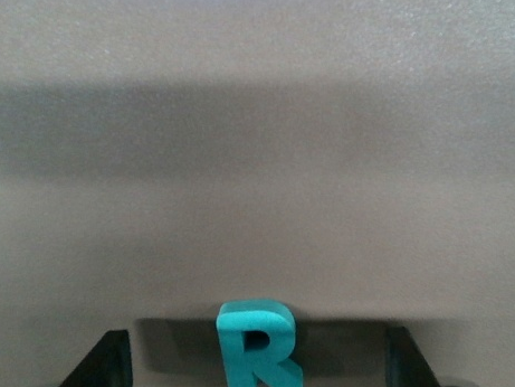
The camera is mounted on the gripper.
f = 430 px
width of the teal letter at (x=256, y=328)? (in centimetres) 2.4
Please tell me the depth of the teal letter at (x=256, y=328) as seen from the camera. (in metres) 0.139
